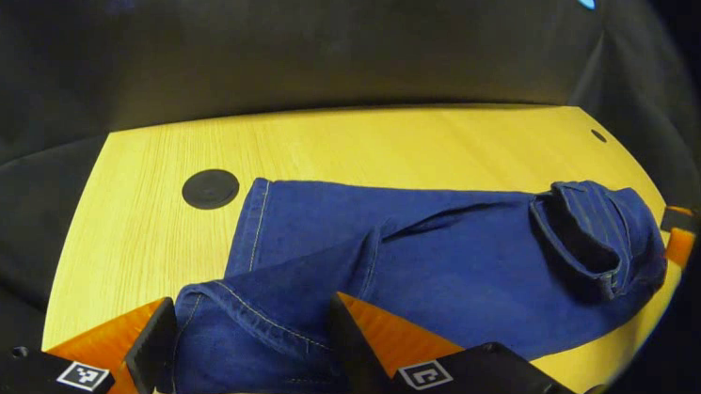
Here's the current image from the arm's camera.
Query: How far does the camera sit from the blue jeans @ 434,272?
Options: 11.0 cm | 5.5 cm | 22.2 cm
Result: 22.2 cm
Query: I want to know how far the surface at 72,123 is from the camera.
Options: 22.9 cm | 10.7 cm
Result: 22.9 cm
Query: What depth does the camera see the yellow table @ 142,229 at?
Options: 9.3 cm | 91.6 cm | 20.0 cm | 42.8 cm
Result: 20.0 cm
